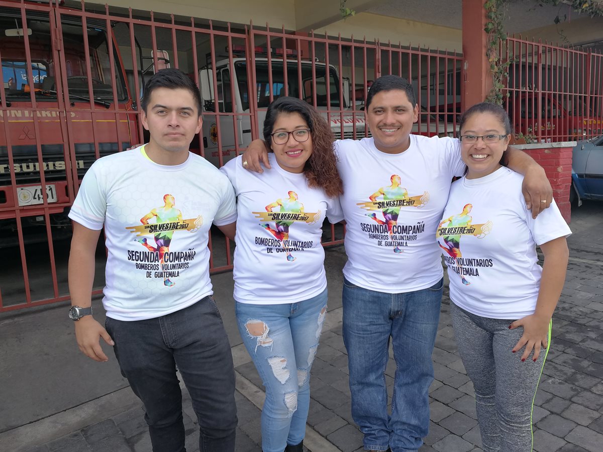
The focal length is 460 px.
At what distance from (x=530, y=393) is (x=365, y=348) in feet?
2.47

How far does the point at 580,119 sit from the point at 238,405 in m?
9.09

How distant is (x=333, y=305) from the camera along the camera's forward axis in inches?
176

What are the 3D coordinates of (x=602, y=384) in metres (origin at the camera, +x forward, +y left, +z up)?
(2.98, -1.93, -1.02)

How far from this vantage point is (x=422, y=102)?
39.2 ft

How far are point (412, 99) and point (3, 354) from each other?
331 cm

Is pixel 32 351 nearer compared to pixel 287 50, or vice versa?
pixel 32 351

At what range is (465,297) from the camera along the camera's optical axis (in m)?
1.97

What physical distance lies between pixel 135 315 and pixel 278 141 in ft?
3.07

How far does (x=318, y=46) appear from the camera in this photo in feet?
36.7

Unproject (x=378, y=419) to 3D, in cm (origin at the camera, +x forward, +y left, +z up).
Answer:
(237, -39, -98)

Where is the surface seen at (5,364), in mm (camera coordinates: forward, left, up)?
(3270, 2085, -974)

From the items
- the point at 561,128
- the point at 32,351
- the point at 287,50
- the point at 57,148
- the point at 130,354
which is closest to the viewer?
the point at 130,354

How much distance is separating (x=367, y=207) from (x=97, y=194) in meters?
1.17

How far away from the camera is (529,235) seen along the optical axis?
1826 mm

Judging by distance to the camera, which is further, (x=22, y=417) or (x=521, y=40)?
(x=521, y=40)

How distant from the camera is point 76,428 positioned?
2709 millimetres

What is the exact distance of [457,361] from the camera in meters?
3.36

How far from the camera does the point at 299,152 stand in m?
2.07

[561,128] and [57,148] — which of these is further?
[561,128]

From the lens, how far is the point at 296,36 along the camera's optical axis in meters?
4.92

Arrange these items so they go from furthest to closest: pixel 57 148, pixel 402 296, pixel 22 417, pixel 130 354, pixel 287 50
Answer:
pixel 287 50 > pixel 57 148 > pixel 22 417 > pixel 402 296 > pixel 130 354

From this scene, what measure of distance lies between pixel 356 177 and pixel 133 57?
2846 millimetres
